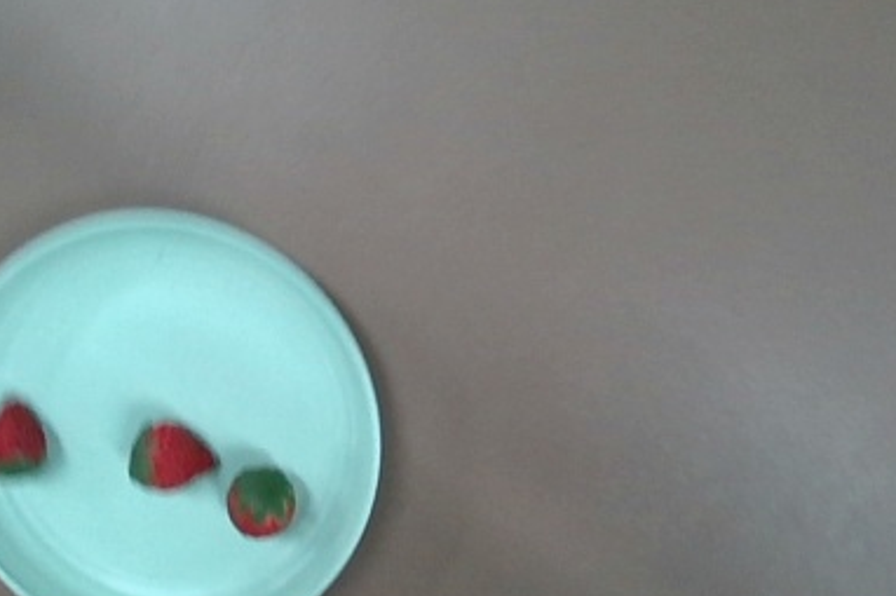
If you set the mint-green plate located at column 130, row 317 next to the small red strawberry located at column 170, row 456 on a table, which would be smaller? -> small red strawberry
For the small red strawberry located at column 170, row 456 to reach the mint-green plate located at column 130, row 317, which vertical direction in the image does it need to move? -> up
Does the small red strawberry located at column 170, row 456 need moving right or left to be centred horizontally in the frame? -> right
